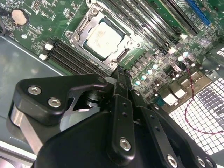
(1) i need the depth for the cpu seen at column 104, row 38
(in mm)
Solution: 206
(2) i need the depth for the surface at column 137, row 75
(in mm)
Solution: 247
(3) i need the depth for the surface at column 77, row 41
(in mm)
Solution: 212
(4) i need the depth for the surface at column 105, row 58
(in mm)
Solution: 225
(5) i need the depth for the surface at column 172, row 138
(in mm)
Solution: 95
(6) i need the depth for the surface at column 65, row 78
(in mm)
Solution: 90
